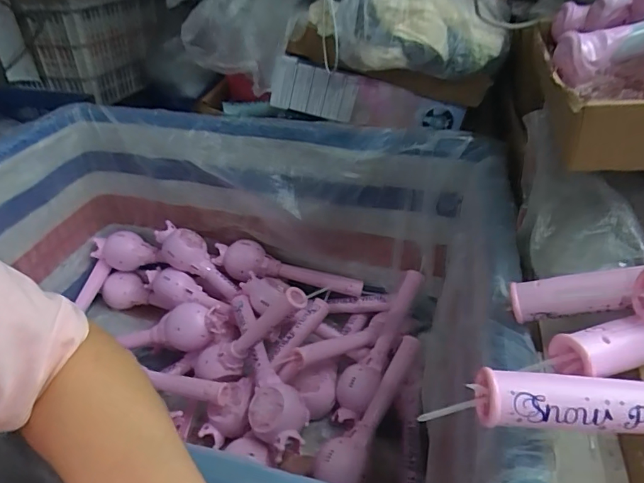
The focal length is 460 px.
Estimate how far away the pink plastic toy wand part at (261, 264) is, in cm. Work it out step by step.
Endpoints: (215, 264), (363, 282)
True size ≈ 30.2 cm
Apparent size = √((363 − 215)² + (282 − 264)²) = 149 px
Distance = focal length × true size / apparent size = 460 × 30.2 / 149 = 93.2 cm
